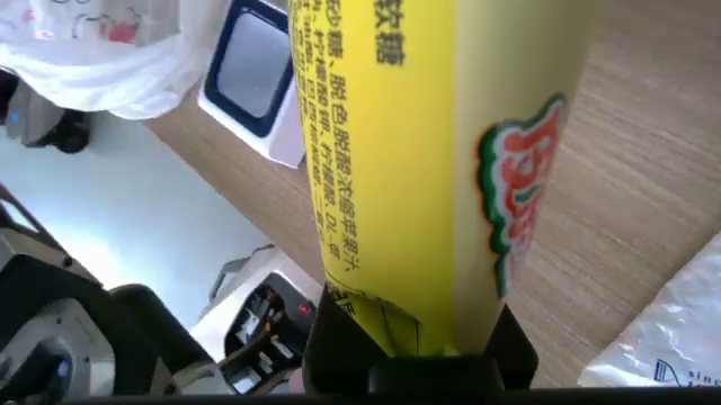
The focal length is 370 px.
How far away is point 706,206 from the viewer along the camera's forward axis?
0.214 metres

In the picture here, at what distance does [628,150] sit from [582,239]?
62mm

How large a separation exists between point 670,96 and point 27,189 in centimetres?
243.6

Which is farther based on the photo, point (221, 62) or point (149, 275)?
point (149, 275)

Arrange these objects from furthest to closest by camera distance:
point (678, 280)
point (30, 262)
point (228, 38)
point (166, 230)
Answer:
point (166, 230), point (30, 262), point (228, 38), point (678, 280)

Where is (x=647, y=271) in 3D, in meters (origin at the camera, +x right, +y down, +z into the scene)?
(0.179, 0.044, 0.225)

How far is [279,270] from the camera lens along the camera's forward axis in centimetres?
95.3

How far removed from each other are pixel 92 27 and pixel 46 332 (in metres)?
0.364

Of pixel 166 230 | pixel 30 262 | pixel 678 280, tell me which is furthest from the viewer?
pixel 166 230

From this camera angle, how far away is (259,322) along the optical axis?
0.964 m

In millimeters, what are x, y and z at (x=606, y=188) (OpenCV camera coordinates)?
(160, -8, 235)

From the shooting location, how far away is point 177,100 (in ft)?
1.310

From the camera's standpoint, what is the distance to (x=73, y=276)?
0.424 metres

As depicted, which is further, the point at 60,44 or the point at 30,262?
the point at 30,262

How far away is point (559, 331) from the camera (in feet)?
0.805

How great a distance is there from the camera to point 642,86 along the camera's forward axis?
228 millimetres

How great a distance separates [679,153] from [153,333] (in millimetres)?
553

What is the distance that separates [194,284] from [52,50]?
1168mm

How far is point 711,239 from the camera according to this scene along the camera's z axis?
212mm

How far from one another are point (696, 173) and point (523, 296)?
12.5 cm

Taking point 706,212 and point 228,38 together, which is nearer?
point 706,212

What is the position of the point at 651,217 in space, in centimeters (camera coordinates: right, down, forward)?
(18.1, 1.0, 22.5)

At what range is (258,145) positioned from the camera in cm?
28.8
